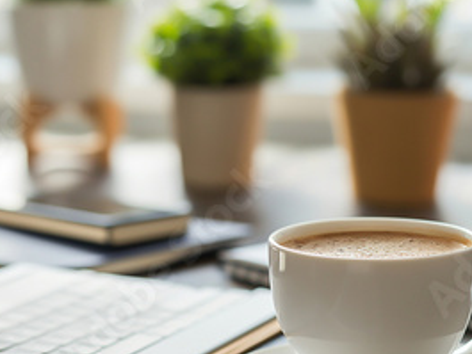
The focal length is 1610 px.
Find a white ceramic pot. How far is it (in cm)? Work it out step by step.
Position in the image: (70, 47)
Edge pixels: (15, 45), (122, 48)
Size in pixels = √((122 - 15)² + (48 - 45)²) = 107 px
Physical size ≈ 9.6 cm
Depth = focal length × physical size / size in pixels = 1610 × 9.6 / 107 = 144.4 cm
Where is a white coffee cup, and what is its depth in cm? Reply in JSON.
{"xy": [387, 310], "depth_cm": 75.5}
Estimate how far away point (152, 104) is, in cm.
172.6
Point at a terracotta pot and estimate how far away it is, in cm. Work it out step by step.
Position in the image: (396, 144)
Edge pixels: (392, 93), (399, 207)
Size in pixels = √((399 - 392)² + (207 - 93)²) = 114 px
Physical size ≈ 8.9 cm
Depth = focal length × physical size / size in pixels = 1610 × 8.9 / 114 = 125.7 cm
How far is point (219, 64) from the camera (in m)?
1.296
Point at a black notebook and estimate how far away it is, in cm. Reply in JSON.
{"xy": [52, 249], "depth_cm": 107.3}
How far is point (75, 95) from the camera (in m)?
1.457
